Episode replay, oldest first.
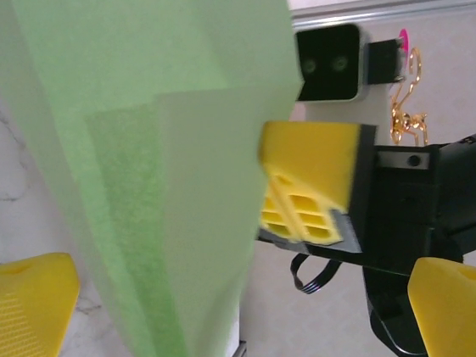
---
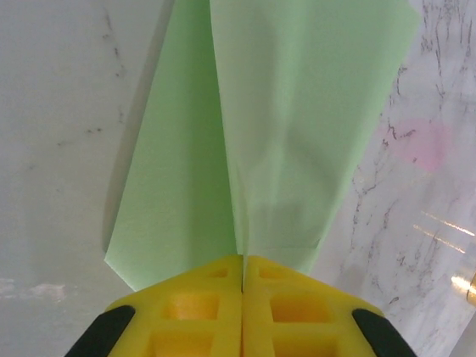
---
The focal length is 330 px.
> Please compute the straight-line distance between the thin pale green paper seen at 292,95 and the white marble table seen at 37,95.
About 3.0 inches, straight-line.
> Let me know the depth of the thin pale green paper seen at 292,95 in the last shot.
About 4.4 inches.
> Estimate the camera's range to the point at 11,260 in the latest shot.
It's 2.9 inches away.
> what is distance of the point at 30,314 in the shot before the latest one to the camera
It's 3.0 inches away.
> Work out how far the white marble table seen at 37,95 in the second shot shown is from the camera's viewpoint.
About 2.6 inches.
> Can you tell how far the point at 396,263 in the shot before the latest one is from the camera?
6.0 inches.
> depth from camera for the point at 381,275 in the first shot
Looks like 9.4 inches.
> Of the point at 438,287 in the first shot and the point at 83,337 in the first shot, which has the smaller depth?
The point at 438,287 in the first shot is nearer the lens.
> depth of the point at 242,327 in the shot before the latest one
It's 29.5 inches away.
